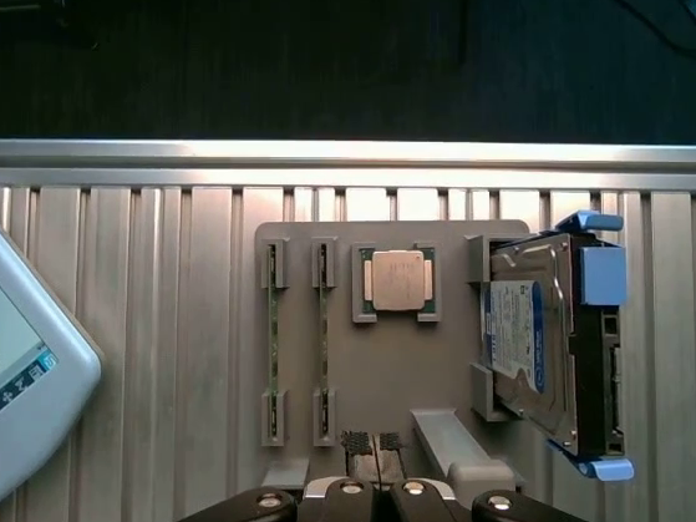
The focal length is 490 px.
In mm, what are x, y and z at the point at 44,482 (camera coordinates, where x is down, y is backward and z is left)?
(168, -370, 231)

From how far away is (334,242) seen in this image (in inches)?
13.80

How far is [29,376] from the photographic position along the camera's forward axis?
0.337 meters

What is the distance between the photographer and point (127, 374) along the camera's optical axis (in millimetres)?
374

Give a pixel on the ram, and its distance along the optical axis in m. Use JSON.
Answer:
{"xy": [273, 340], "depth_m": 0.349}

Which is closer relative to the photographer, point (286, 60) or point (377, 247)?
point (377, 247)

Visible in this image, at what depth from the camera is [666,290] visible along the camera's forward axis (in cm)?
38.0

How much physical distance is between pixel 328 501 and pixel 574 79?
4.559 ft

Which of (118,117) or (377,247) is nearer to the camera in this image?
(377,247)

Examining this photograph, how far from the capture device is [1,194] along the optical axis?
0.381 metres

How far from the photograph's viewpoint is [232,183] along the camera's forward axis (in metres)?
0.383

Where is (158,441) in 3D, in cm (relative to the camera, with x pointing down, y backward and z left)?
(13.7, -37.1, 14.4)

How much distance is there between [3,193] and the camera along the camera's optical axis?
38.1 centimetres

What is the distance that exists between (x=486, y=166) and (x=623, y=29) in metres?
1.199

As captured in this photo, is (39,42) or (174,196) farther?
(39,42)

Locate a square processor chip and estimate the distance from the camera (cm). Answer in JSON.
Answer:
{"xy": [397, 282], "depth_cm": 35.5}

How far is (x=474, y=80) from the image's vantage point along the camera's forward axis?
1240mm

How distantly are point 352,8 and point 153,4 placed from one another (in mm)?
511

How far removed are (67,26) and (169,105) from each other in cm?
28.3

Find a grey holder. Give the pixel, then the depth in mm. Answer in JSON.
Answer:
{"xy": [387, 375], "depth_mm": 365}

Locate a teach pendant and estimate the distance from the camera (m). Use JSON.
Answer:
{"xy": [1, 353], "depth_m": 0.338}

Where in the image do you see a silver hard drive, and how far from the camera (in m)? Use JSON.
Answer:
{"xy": [537, 344], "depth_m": 0.257}
